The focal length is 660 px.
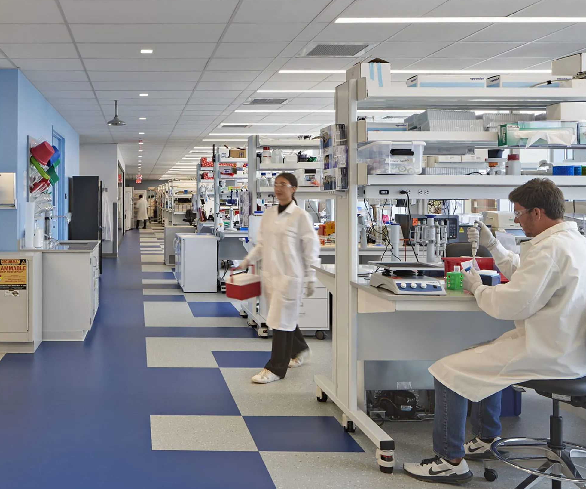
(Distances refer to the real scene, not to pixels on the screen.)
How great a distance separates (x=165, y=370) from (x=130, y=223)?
97.8 feet

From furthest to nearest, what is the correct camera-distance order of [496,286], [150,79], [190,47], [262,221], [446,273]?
1. [150,79]
2. [190,47]
3. [262,221]
4. [446,273]
5. [496,286]

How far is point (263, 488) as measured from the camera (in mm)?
2978

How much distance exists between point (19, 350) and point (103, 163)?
10576 mm

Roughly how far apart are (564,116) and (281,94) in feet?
18.8

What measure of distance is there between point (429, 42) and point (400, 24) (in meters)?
0.73

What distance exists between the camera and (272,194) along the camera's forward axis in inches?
300

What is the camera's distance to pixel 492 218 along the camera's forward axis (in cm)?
366

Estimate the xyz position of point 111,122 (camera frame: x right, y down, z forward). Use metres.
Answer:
(-2.50, -1.68, 9.22)

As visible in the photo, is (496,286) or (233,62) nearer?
(496,286)

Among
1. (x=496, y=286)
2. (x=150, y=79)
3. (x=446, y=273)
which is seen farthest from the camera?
(x=150, y=79)

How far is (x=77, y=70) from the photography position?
23.5 ft

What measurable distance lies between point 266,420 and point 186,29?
3341 mm

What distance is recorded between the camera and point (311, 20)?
533 centimetres

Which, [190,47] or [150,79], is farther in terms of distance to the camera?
[150,79]

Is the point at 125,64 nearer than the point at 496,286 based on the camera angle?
No

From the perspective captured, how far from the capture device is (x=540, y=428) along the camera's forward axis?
3.84 m

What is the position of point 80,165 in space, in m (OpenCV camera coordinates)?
(-5.00, -1.85, 15.75)

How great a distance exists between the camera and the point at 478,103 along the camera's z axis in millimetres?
3868

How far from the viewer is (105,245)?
15.0m

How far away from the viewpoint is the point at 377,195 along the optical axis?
11.8ft

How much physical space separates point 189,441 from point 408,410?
130 centimetres

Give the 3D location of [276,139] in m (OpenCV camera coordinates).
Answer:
(-0.19, -1.21, 7.63)
